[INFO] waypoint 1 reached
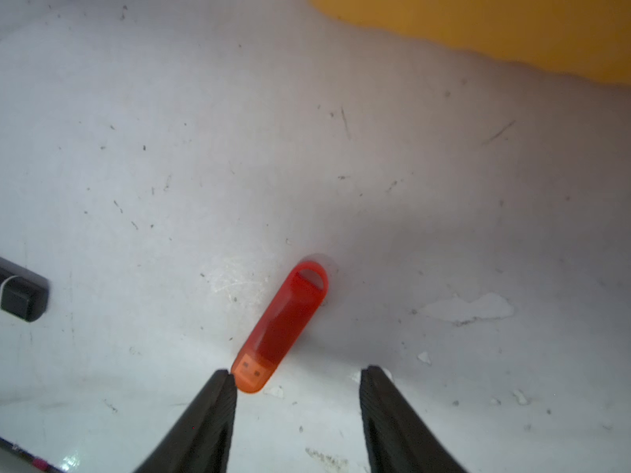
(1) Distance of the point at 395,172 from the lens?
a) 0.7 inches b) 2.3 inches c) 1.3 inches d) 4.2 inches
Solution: d
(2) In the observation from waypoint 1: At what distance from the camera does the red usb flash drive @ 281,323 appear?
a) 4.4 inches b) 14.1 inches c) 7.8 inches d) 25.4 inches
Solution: a
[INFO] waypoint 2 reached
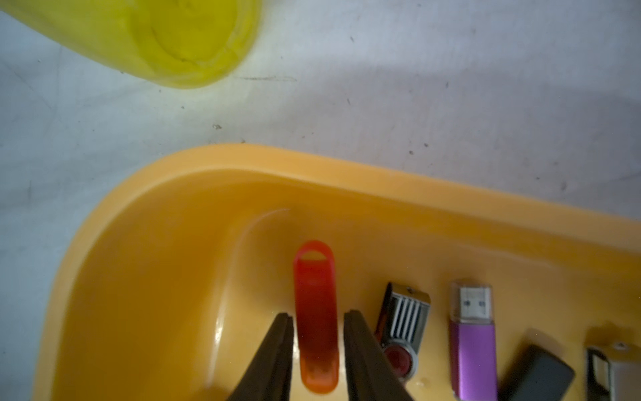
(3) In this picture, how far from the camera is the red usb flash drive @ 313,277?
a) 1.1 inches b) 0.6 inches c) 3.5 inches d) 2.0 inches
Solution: c
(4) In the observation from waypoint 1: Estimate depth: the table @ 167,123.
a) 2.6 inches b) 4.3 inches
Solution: b
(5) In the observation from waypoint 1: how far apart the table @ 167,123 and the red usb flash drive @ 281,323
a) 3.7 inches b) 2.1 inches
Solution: a
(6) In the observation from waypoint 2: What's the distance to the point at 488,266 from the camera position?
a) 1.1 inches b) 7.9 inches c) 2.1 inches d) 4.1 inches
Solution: d
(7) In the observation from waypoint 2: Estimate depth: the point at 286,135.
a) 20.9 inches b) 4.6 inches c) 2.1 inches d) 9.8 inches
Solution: b
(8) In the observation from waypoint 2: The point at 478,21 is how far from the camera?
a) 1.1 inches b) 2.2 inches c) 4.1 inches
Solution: c
